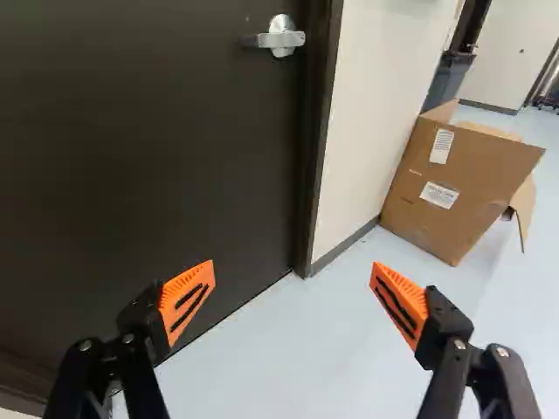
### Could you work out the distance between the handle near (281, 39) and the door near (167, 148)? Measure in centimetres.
33.1

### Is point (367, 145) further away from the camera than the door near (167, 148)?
yes

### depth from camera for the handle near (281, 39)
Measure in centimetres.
42.2

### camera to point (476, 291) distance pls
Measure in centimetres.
99.0

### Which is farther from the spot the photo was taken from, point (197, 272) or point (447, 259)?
point (447, 259)

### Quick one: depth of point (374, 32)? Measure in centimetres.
54.0

